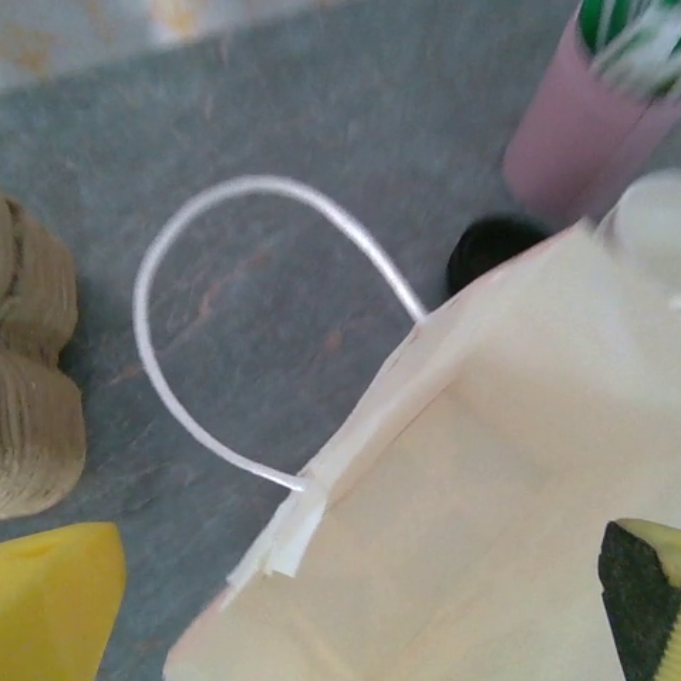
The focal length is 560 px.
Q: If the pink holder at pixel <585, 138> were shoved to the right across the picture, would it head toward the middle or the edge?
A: the edge
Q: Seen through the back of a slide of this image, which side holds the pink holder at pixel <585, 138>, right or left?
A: left
